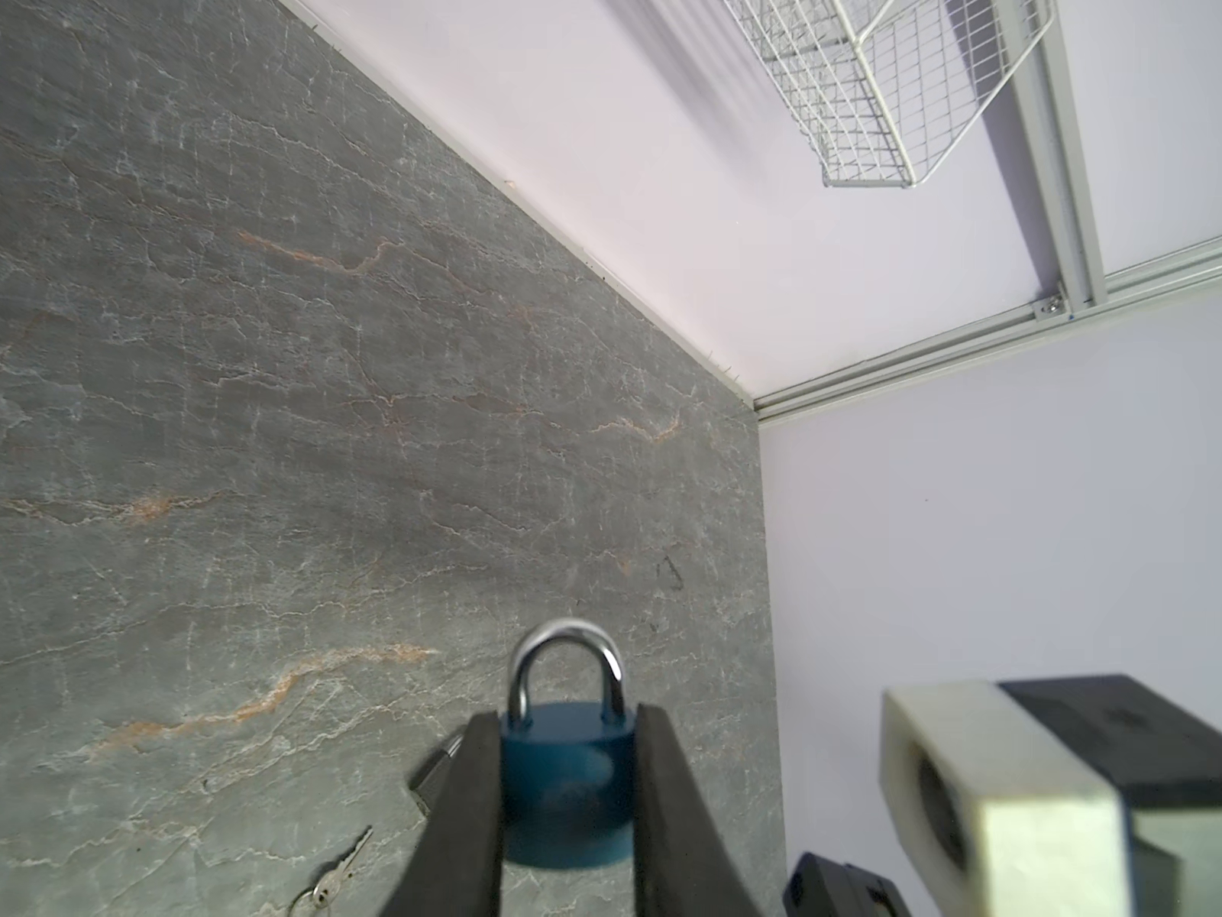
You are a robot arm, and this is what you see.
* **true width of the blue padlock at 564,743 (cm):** 2.1
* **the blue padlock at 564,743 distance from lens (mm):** 81
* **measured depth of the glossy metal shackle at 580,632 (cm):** 9.0
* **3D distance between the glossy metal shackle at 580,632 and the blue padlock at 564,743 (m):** 0.016
